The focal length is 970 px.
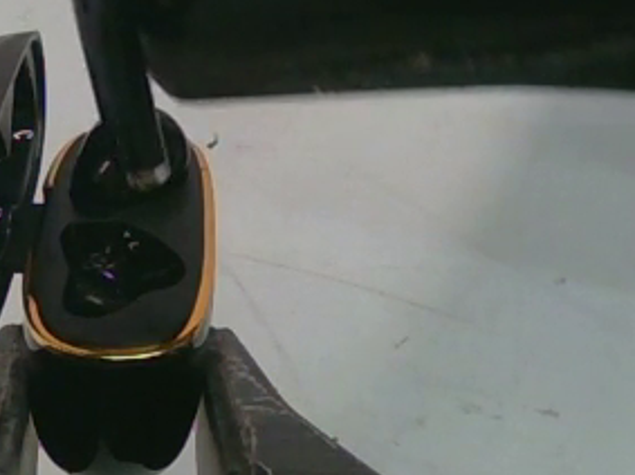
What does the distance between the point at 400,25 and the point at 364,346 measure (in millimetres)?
283

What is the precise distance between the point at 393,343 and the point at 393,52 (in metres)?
0.28

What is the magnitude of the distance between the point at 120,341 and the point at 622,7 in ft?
0.20

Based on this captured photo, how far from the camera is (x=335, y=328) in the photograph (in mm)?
381

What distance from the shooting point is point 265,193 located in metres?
0.44

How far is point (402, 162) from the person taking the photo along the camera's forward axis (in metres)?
0.44

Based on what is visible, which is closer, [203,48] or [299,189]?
[203,48]

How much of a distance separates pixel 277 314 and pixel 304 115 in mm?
128

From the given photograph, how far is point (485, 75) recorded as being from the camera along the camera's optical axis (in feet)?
0.33

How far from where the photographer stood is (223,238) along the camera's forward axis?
0.43 m

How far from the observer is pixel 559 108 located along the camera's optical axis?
449 millimetres

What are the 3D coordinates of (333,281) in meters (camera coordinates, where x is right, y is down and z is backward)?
(0.005, 0.018, -0.399)

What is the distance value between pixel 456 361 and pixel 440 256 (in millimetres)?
53

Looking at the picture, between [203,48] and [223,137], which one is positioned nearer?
[203,48]

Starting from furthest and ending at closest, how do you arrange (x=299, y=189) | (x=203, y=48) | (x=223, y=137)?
1. (x=223, y=137)
2. (x=299, y=189)
3. (x=203, y=48)

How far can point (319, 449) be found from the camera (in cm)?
9.9

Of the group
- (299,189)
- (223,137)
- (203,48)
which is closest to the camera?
(203,48)

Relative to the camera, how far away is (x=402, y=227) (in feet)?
1.35

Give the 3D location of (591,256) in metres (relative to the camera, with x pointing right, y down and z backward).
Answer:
(0.100, 0.007, -0.387)

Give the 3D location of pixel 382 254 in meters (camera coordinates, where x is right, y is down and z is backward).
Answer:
(0.024, 0.007, -0.405)

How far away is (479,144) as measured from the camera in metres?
0.44
